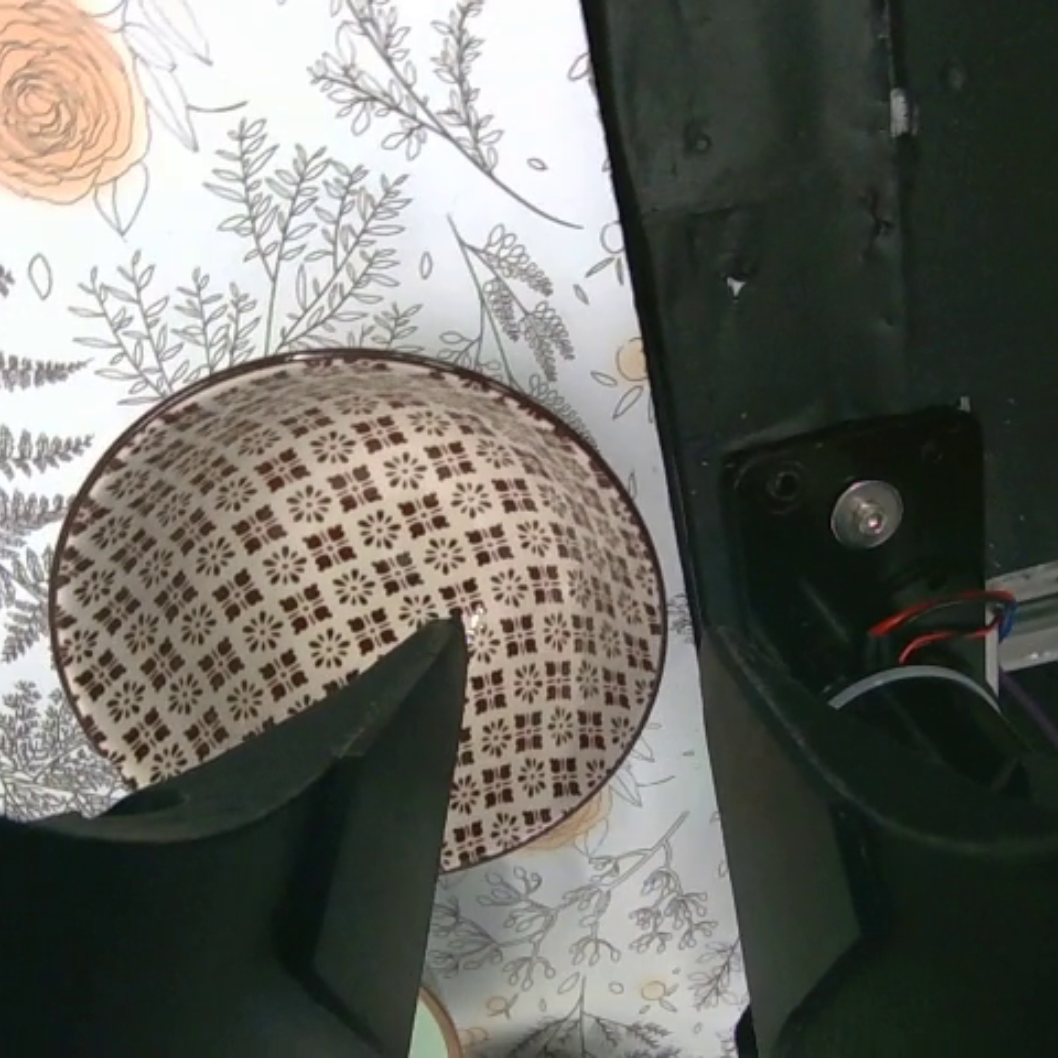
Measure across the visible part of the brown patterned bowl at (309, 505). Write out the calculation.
Physical span ≈ 11.2 cm
Opposite edges: (70, 517), (660, 673)
Apparent span = √((660 − 70)² + (673 − 517)²) = 610 px
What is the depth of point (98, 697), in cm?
16.6
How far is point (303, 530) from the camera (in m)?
0.208
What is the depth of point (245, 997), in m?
0.064
